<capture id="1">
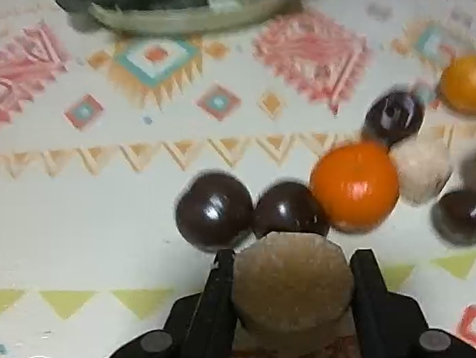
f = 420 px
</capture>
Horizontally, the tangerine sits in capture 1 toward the right.
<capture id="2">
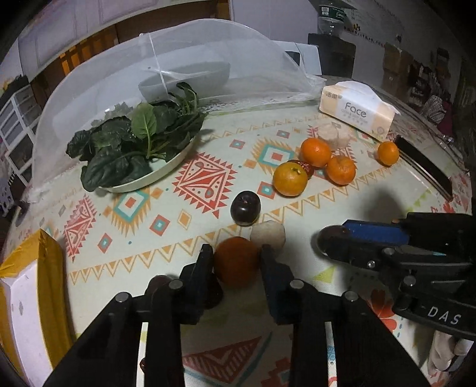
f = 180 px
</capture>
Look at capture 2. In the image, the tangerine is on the right.
